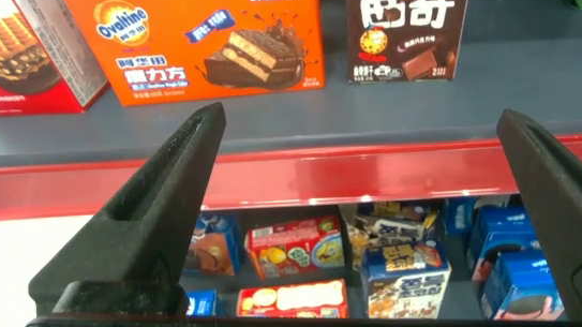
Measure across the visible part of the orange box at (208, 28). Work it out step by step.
Physical span ≈ 16.7 cm
Edges: (87, 40), (319, 19)
Span in the image = √((319 - 87)² + (40 - 19)²) = 233 px
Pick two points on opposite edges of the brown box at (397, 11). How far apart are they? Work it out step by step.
Physical span ≈ 8.4 cm
Edges: (347, 11), (464, 11)
Span in the image = 464 - 347 = 117 px
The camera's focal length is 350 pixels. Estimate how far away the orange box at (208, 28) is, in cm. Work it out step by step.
Depth = focal length × physical span / span in the image = 350 × 16.7 / 233 = 25.1 cm
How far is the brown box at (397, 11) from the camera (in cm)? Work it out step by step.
Depth = focal length × physical span / span in the image = 350 × 8.4 / 117 = 25.1 cm
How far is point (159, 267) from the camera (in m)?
0.080
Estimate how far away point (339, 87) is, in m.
0.282
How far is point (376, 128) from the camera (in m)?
0.243
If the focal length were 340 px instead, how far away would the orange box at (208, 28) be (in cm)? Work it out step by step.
Depth = focal length × physical span / span in the image = 340 × 16.7 / 233 = 24.4 cm
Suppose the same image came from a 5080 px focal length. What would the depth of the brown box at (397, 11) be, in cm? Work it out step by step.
Depth = focal length × physical span / span in the image = 5080 × 8.4 / 117 = 364.7 cm
